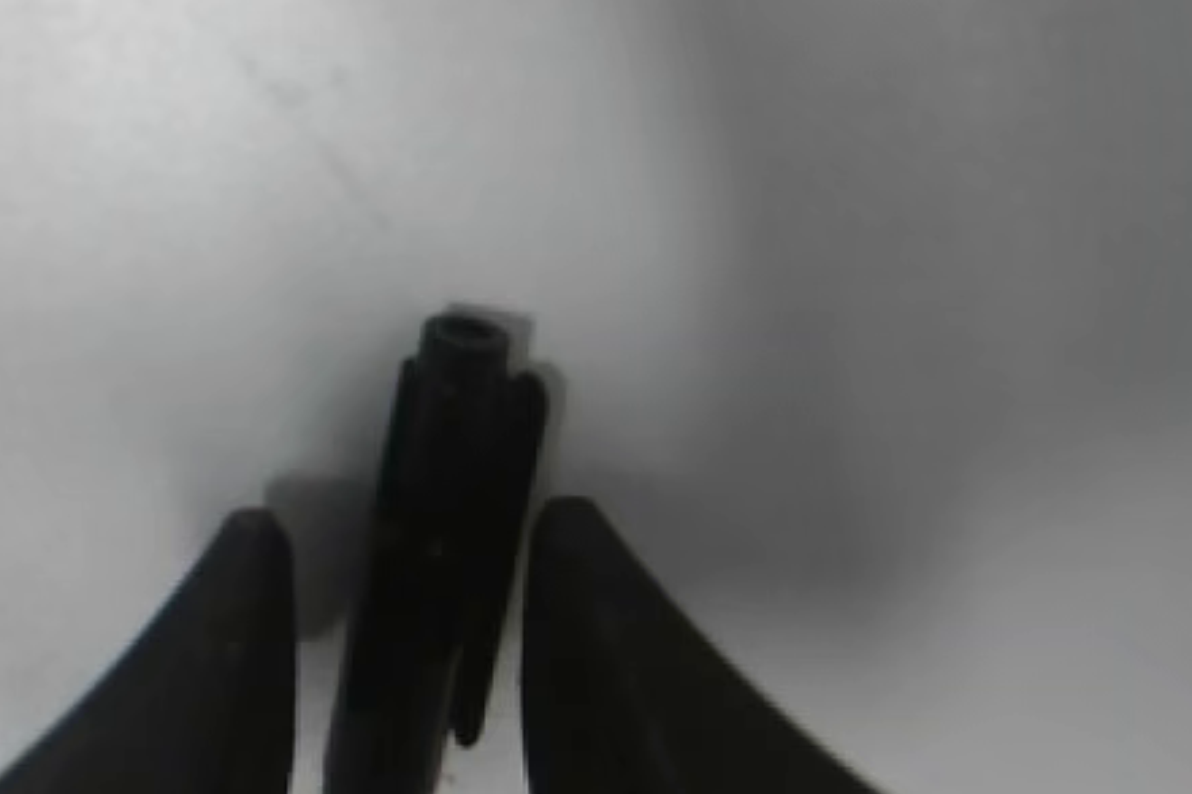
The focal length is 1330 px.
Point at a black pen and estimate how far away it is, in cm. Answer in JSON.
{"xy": [437, 462], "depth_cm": 11.1}
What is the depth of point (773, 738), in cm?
8.1
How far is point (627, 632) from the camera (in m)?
0.093
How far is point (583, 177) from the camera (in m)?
0.109
